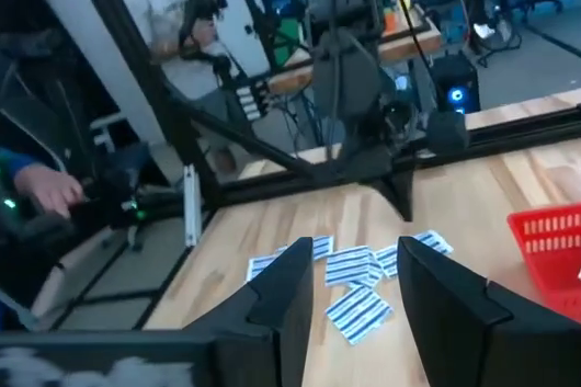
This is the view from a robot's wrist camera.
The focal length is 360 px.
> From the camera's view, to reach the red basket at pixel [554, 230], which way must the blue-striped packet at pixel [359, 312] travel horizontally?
right
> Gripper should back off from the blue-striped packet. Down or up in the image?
up
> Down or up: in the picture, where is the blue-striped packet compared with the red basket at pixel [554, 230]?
down
